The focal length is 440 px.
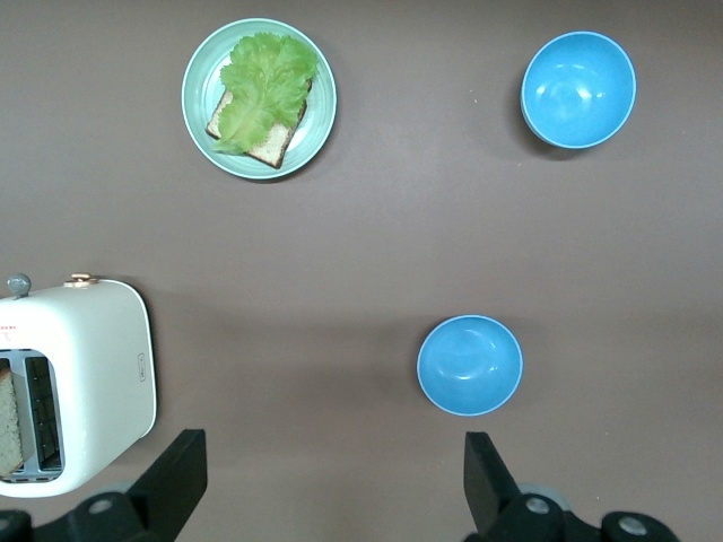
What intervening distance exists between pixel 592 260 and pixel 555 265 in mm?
50

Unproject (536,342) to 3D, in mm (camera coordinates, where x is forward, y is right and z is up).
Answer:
(606, 237, -93)

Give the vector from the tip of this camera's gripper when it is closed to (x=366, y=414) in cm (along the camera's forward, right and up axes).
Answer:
(46.3, 1.2, -13.7)

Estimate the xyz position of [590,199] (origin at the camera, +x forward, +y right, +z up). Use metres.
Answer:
(0.581, 0.301, 0.102)

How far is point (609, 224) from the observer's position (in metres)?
0.584

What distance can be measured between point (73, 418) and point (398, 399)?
0.393 metres

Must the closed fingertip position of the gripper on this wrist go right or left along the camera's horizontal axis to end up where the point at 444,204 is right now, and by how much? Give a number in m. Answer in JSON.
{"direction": "right", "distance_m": 0.117}

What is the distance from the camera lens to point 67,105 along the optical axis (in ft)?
1.939

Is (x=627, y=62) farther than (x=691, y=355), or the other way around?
(x=691, y=355)

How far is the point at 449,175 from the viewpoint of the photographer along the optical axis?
0.585m

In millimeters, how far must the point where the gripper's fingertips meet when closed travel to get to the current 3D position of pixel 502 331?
451

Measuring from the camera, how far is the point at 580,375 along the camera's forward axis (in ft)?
1.997

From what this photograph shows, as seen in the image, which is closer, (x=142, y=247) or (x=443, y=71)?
(x=443, y=71)

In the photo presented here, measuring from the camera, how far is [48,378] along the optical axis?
492mm

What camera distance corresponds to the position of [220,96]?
0.576 metres

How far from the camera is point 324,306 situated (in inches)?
24.05

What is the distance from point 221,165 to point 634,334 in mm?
605

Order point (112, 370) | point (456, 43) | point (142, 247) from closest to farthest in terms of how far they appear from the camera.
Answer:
point (112, 370) < point (456, 43) < point (142, 247)

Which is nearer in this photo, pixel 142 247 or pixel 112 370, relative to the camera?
pixel 112 370

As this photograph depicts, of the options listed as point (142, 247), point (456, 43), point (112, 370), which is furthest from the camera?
point (142, 247)

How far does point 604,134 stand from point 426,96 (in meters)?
0.229

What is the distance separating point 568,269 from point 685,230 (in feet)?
0.527

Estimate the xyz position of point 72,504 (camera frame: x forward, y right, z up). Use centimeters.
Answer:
(65.9, -44.3, -34.7)

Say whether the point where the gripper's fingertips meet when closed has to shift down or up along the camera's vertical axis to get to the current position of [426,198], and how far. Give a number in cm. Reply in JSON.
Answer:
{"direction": "up", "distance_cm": 16.7}

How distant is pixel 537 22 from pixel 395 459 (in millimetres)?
623

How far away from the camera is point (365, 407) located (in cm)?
62.6

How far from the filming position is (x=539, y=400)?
2.018 ft
